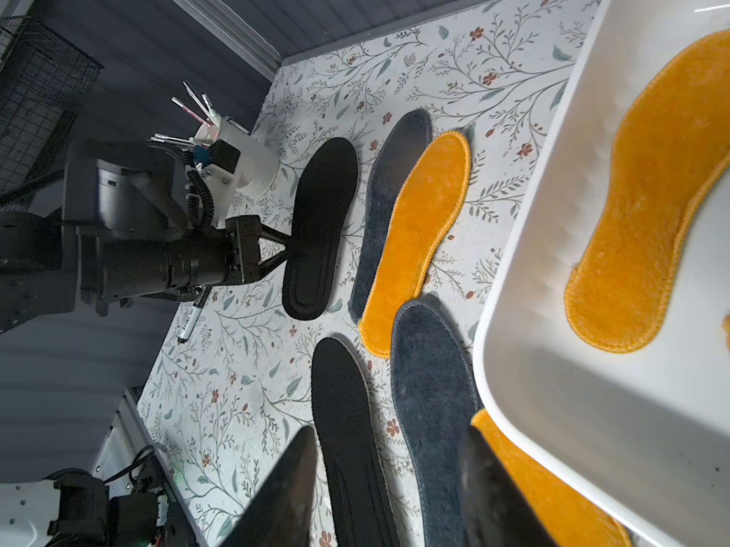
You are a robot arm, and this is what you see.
In this gripper-camera view, which is closer to the fingertips: the orange-yellow insole at (x=688, y=124) or the black insole at (x=327, y=183)? the orange-yellow insole
Would the orange insole at (x=432, y=194) come within reach after the fingertips travel 0.2 m straight toward it? Answer yes or no. no
